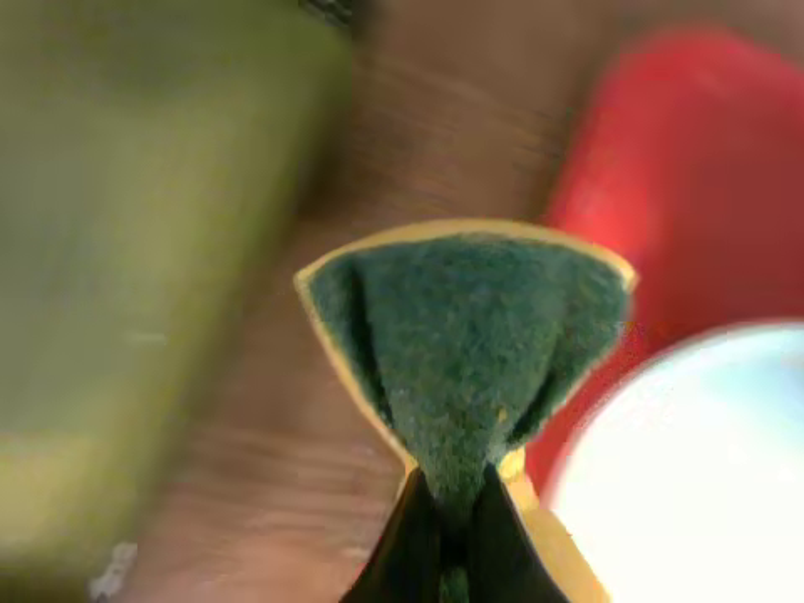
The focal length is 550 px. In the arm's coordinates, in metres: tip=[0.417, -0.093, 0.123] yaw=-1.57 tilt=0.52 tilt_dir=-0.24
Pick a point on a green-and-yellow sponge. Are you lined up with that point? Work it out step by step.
Green-and-yellow sponge: pixel (468, 335)
Where the gripper would land: (414, 399)
Gap right in the image ~ 0.001 m
Gap up in the image ~ 0.028 m
Image right, in the arm's axes = (cos(yaw), sin(yaw)) = (cos(-1.57), sin(-1.57)) = (0.001, -1.000)
Image up, in the arm's axes = (-sin(yaw), cos(yaw)) = (1.000, 0.001)
Move = gap right * image right + gap up * image up = 0.001 * (0.001, -1.000) + 0.028 * (1.000, 0.001) = (0.028, -0.001) m
Goal = tip + move = (0.417, -0.093) + (0.028, -0.001) = (0.445, -0.094) m
Length of the move = sqrt(0.028**2 + (-0.001)**2) = 0.028 m
Lined up (within 0.02 m)? 0.028 >= 0.02, so no
